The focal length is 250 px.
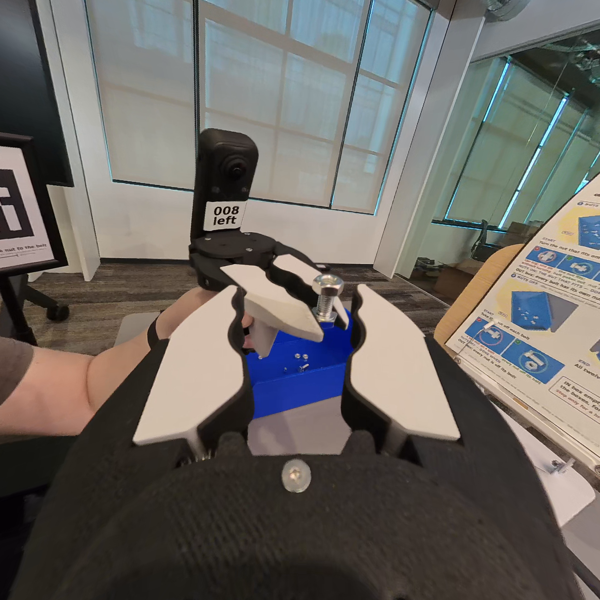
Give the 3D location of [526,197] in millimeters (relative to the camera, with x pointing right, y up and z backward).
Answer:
(4114, 1862, -4580)

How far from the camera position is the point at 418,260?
395.3cm

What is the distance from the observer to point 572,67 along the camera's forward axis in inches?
122.50

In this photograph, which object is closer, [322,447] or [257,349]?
[257,349]

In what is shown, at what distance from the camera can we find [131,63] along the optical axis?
1.982 meters

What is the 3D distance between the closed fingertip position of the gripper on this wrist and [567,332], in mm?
438

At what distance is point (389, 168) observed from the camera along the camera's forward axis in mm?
3193

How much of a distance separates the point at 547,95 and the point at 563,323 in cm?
546.6

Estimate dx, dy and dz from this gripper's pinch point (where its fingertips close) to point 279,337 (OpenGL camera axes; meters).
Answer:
(-0.050, -0.098, -0.475)

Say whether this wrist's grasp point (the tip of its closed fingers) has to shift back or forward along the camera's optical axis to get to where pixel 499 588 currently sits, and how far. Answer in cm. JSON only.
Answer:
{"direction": "back", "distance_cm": 10.8}

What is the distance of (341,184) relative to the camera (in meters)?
3.109

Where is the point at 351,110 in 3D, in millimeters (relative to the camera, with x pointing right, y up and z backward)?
(560, 2082, -2761)

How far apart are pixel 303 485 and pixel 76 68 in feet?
9.678

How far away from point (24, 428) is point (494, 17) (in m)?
4.066

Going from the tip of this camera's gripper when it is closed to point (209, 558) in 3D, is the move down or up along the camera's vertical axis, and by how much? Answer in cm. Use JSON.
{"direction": "down", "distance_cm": 4.8}

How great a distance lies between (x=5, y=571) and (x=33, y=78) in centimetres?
132.4

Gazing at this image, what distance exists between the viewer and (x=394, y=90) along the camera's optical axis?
9.291 feet

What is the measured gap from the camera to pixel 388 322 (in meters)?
0.099

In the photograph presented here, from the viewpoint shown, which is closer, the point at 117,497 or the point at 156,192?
the point at 117,497

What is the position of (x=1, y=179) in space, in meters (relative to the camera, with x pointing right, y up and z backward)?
(-0.653, 0.264, -0.551)

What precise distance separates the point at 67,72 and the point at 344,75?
235.9 cm

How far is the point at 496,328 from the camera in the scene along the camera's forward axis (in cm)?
42.3

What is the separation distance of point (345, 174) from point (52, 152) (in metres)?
2.777

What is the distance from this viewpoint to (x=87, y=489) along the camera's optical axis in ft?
0.169

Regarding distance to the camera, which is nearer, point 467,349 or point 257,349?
point 257,349

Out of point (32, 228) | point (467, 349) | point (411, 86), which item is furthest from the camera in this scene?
point (411, 86)

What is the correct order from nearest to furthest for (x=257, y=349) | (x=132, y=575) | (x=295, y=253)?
(x=132, y=575)
(x=257, y=349)
(x=295, y=253)
